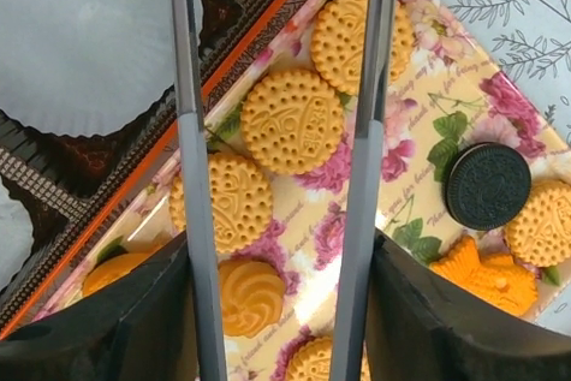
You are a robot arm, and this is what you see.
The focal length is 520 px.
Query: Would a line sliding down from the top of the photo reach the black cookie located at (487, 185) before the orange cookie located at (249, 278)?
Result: yes
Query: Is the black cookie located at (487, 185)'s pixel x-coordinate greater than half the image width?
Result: yes
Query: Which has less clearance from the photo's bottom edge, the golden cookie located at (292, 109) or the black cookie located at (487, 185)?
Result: the black cookie
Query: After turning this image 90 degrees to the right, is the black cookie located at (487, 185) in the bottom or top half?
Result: bottom
